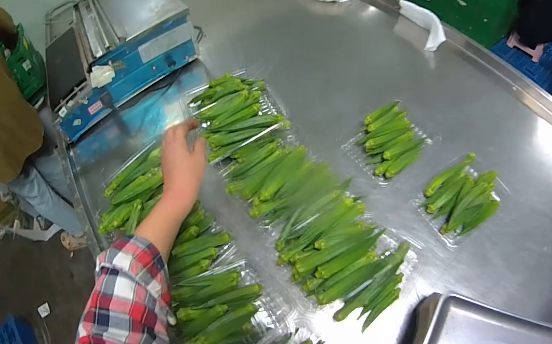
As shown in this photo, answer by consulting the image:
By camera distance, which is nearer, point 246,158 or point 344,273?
point 344,273

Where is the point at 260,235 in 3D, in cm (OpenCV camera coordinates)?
(-2.8, 10.9, 54.1)

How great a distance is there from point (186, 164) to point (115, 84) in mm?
423

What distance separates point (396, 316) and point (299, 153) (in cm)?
33.1

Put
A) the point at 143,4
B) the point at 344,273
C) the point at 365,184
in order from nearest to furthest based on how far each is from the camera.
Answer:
the point at 344,273
the point at 365,184
the point at 143,4

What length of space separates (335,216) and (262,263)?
0.475 feet

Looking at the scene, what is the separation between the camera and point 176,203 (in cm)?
39.5

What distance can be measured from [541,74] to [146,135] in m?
2.363

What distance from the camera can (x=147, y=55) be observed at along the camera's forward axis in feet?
2.290

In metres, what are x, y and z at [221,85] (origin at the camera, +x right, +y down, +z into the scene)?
(-0.128, -0.194, 0.708)

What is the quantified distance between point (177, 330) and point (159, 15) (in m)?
0.665

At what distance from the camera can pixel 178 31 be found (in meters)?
0.711

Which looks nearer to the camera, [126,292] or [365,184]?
[126,292]

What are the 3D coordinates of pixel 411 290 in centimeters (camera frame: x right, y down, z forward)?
(21.8, 20.5, 47.7)

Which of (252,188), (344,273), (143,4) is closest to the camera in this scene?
(344,273)

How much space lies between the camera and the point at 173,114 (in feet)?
2.442

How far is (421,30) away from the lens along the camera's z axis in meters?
0.843

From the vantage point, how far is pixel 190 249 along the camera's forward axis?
0.516 metres

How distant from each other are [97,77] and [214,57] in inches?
13.70

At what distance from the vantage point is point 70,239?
1.316 m

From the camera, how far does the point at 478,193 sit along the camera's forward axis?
527 mm

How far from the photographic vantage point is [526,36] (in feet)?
4.995

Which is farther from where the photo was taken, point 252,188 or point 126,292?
point 252,188
